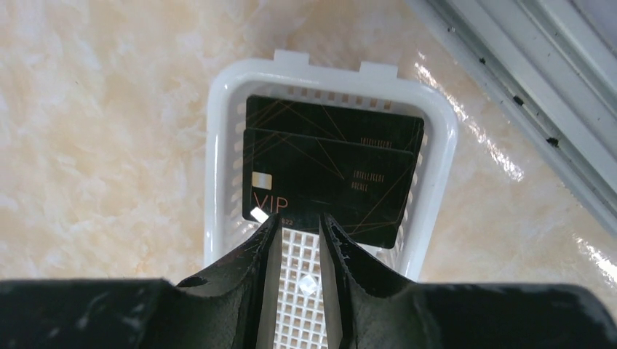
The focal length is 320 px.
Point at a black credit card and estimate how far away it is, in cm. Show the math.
Position in the image: (311, 174)
Opposite edges: (243, 175), (405, 200)
Apparent size = √((405 - 243)² + (200 - 175)²) = 164 px
Actual size ≈ 8.5 cm
Depth = focal length · actual size / apparent size = 320 · 8.5 / 164 = 16.6 cm
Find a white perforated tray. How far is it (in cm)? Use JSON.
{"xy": [369, 89], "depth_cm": 12.4}
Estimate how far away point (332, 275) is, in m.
0.10
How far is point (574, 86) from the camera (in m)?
0.19
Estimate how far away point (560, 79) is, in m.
0.19
